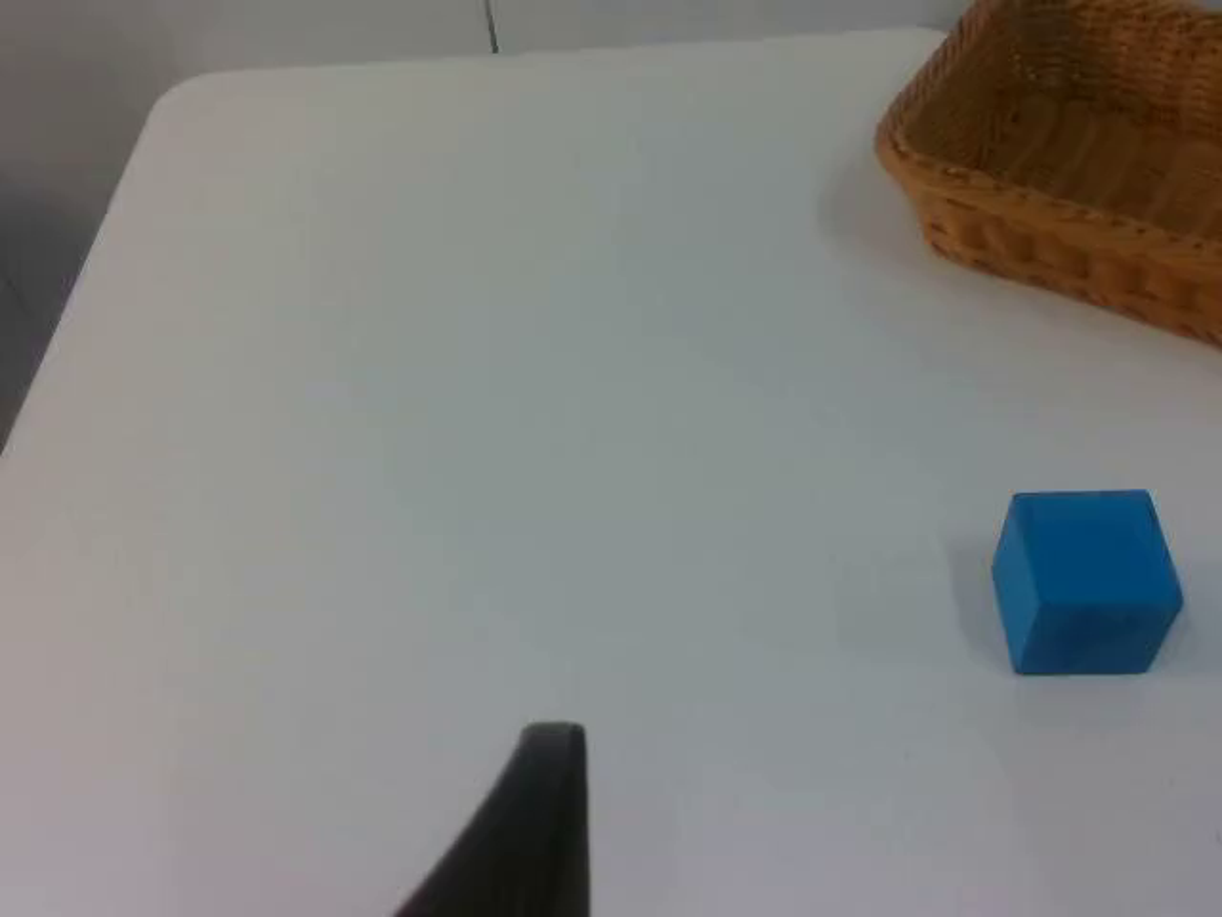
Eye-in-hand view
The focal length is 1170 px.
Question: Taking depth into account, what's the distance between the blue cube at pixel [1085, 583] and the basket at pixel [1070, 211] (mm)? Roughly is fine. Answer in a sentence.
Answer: My estimate is 189 millimetres.

